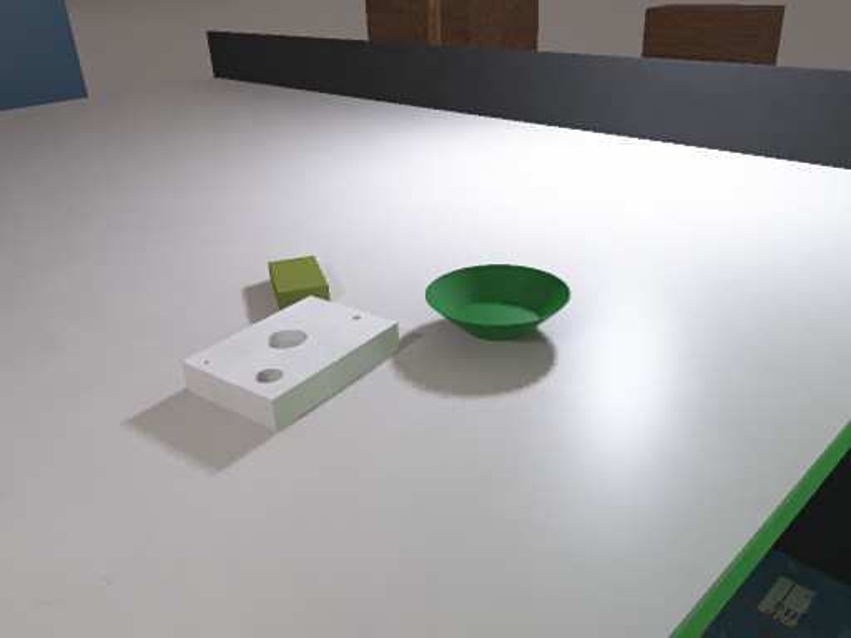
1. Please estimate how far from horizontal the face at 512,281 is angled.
approximately 44°
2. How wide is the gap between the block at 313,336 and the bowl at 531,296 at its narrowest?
approximately 31 millimetres
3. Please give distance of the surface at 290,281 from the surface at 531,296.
approximately 232 millimetres
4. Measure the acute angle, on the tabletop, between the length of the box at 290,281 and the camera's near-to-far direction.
approximately 16°
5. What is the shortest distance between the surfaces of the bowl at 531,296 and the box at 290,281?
approximately 105 millimetres
